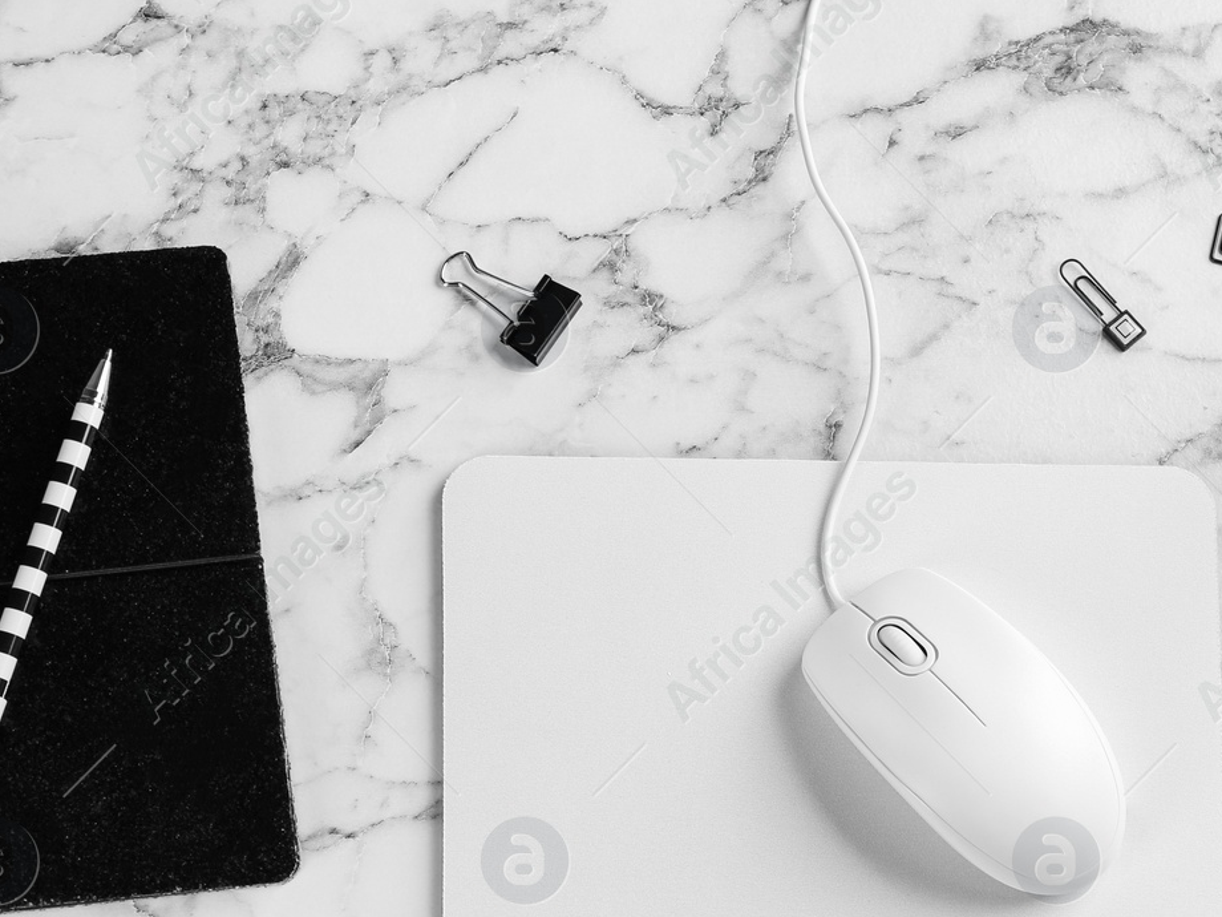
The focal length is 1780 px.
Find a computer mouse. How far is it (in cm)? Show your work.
Location: (971, 730)
Opposite edges: (848, 602), (1107, 869)
Span in pixels = √((1107 - 848)² + (869 - 602)²) = 372 px
True span ≈ 10.2 cm
Distance from the camera = focal length · true span / span in pixels = 1780 · 10.2 / 372 = 48.8 cm
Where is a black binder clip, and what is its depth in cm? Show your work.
Location: (529, 315)
Opposite edges: (444, 262), (561, 334)
Span in pixels = √((561 - 444)² + (334 - 262)²) = 137 px
True span ≈ 4.1 cm
Distance from the camera = focal length · true span / span in pixels = 1780 · 4.1 / 137 = 53.3 cm
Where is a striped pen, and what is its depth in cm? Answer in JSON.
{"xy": [15, 619], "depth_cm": 50.0}
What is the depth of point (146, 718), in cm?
50.7
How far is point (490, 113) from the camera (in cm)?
54.7
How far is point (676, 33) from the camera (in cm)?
55.2
